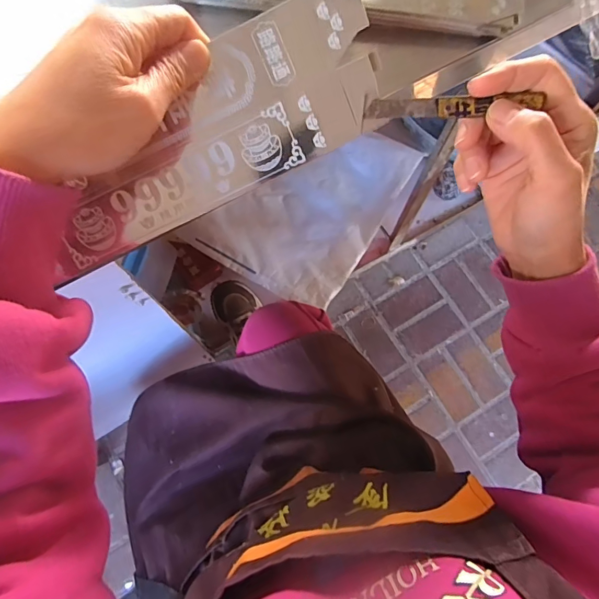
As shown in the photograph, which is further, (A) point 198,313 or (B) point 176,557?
(A) point 198,313

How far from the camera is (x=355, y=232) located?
88.0cm

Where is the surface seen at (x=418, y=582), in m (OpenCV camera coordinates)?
(0.065, 0.155, 0.227)

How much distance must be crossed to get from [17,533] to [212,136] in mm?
234

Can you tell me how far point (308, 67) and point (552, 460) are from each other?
1.172 ft

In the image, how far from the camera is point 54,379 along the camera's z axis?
0.663ft

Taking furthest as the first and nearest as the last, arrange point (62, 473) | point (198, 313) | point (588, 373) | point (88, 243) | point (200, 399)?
point (198, 313), point (200, 399), point (588, 373), point (88, 243), point (62, 473)

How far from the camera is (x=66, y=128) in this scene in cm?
18.3

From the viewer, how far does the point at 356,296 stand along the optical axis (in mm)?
1143

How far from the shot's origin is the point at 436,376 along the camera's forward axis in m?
1.116

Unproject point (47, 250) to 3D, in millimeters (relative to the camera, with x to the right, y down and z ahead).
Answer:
(-131, -26, 215)

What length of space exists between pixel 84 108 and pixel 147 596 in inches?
22.25

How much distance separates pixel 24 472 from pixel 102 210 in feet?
0.489

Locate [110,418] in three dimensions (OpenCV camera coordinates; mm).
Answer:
(-470, 296, 1031)

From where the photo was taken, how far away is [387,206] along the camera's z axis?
883 millimetres

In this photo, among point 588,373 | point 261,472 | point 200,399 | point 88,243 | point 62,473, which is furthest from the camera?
point 200,399

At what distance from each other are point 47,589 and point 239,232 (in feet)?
2.335

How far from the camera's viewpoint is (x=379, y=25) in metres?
0.331

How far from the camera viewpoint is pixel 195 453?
52.3 centimetres

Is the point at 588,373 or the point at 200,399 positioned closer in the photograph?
the point at 588,373

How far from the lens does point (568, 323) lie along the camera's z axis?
11.29 inches

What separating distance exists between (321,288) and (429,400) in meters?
0.499

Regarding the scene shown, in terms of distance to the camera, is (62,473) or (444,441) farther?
(444,441)
